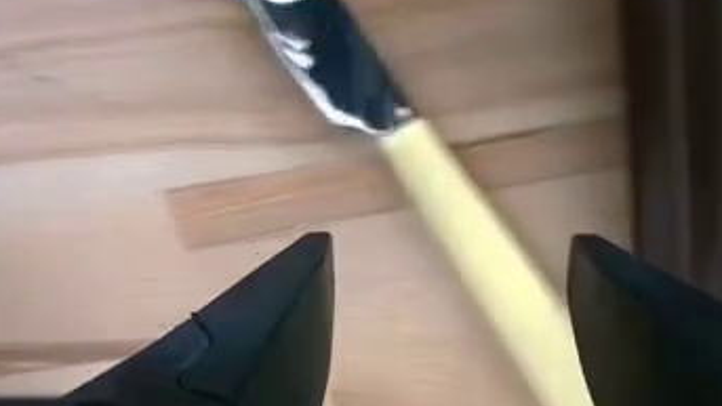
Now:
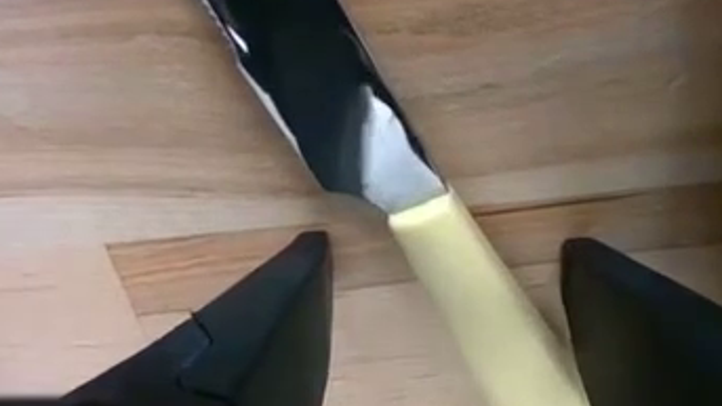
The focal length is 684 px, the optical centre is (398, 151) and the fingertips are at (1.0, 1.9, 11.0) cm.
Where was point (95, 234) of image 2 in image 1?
[158, 182]
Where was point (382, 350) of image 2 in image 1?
[383, 271]
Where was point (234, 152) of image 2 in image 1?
[262, 110]
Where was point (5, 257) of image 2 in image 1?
[92, 205]
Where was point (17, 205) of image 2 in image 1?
[104, 161]
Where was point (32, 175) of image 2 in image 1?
[117, 137]
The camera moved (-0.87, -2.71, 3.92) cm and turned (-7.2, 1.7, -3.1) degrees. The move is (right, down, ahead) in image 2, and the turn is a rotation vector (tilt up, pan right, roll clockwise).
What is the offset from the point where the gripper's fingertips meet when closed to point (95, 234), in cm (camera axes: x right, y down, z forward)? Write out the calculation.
Match in image 1: (158, 182)
Lens distortion: small
Without the rotation = (158, 182) rotated by (7.2, -1.7, 3.1) degrees = (135, 82)
Parallax in y = 82 - 234 = -152 px
Pixels from centre = 82 - 151 = -69 px
Depth = (focal length × move down - pixels from centre × move ahead) / parallax = (684 × (-2.71) - (-69) × 3.92) / (-152) = (-1853.64 - (-270.48)) / (-152) = -1583.16 / (-152) = 10.4 cm
Right of the camera = (x - centre x) × depth / focal length = (95 - 398) × 10.4 / 684 = -4.6 cm
Down from the camera = (y - centre y) × depth / focal length = (234 - 151) × 10.4 / 684 = 1.3 cm
From the fingertips = (right, down, depth) - fingertips = (-4.6, 1.3, 10.4) - (1.0, 1.9, 11.0) = (-5.6, -0.6, -0.6) cm
Between the fingers? no
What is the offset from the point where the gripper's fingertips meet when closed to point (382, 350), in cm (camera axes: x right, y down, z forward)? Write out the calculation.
Match in image 1: (383, 271)
Lens distortion: small
Without the rotation = (383, 271) rotated by (7.2, -1.7, 3.1) degrees = (359, 182)
Parallax in y = 182 - 350 = -168 px
Pixels from centre = 182 - 151 = 31 px
Depth = (focal length × move down - pixels from centre × move ahead) / parallax = (684 × (-2.71) - 31 × 3.92) / (-168) = (-1853.64 - 121.52) / (-168) = -1975.16 / (-168) = 11.8 cm
Right of the camera = (x - centre x) × depth / focal length = (382 - 398) × 11.8 / 684 = -0.3 cm
Down from the camera = (y - centre y) × depth / focal length = (350 - 151) × 11.8 / 684 = 3.4 cm
From the fingertips = (right, down, depth) - fingertips = (-0.3, 3.4, 11.8) - (1.0, 1.9, 11.0) = (-1.3, 1.5, 0.8) cm
Between the fingers? maybe
